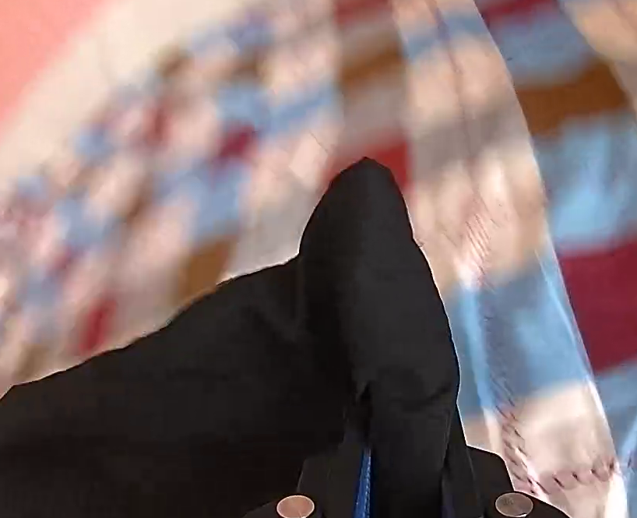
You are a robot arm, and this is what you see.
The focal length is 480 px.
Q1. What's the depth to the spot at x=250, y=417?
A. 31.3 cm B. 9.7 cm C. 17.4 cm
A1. C.

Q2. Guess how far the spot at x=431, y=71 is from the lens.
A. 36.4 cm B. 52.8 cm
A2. A.

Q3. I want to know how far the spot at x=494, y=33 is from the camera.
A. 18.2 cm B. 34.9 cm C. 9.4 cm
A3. B.

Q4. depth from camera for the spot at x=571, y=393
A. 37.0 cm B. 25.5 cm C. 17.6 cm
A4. C.

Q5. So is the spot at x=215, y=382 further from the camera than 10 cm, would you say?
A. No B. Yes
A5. B.

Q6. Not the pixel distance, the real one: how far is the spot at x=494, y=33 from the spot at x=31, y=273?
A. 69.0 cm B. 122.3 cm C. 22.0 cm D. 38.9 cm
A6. A.

